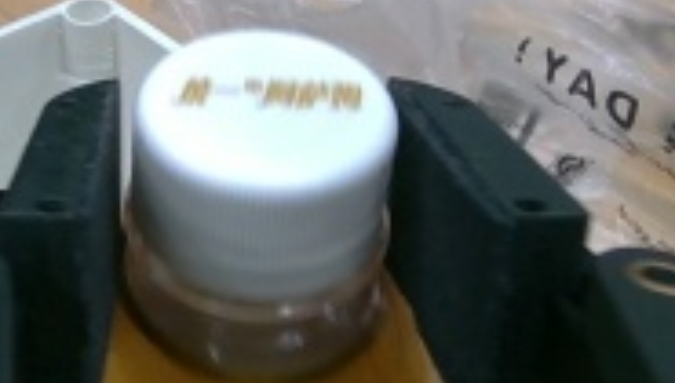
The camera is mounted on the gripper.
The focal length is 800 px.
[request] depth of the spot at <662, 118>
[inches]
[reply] 13.0in
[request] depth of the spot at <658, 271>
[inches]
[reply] 2.9in
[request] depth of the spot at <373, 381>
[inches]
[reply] 3.5in
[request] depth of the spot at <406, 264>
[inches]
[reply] 3.7in
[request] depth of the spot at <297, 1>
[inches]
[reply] 11.7in
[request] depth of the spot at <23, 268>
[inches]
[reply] 2.7in
